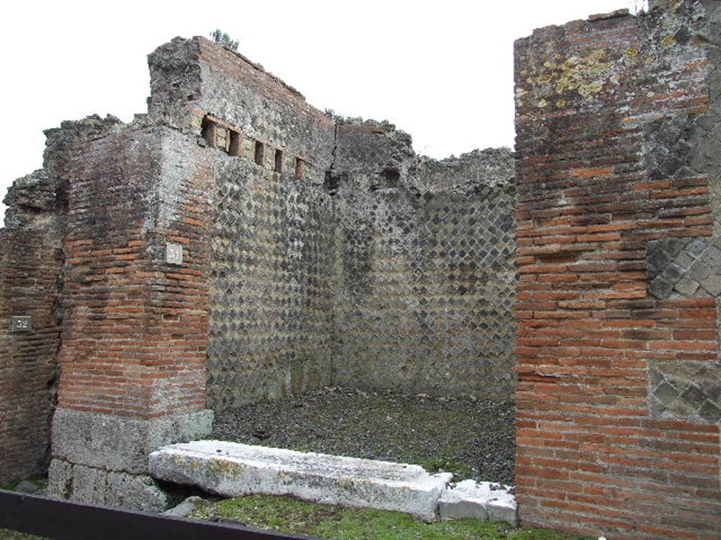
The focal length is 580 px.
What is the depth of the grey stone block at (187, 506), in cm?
482.0
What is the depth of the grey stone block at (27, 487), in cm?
698.4
